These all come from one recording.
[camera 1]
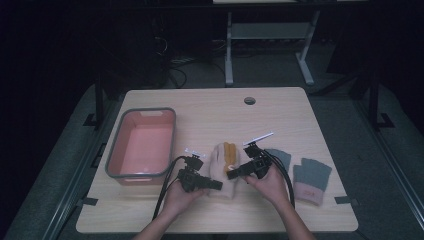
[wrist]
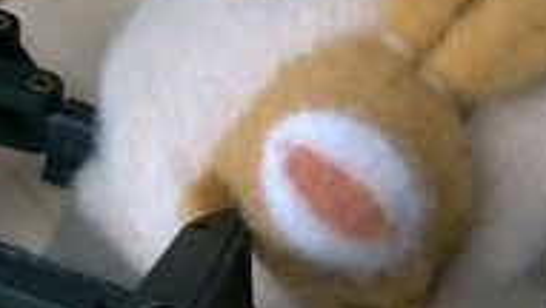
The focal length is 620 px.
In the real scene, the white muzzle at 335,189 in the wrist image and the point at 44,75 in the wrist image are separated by 4 inches, point to point.
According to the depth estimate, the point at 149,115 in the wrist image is 5 inches from the camera.
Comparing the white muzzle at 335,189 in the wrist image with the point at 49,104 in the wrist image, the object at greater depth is the point at 49,104 in the wrist image.
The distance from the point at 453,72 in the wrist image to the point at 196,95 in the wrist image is 2 inches.
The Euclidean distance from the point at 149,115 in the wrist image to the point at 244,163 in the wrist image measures 1 inch.
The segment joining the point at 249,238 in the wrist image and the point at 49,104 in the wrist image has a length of 3 inches.
